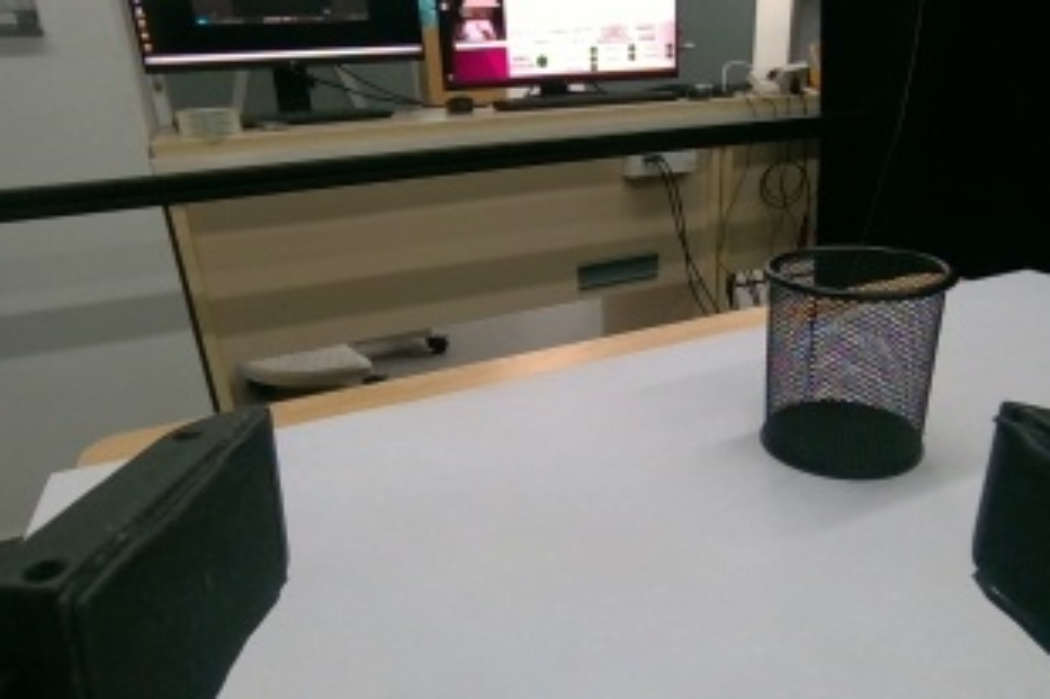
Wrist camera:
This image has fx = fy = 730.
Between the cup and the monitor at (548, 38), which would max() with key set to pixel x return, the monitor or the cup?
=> The cup
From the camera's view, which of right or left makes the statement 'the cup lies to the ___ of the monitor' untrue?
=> Left
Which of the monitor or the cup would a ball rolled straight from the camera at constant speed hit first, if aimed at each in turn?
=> The cup
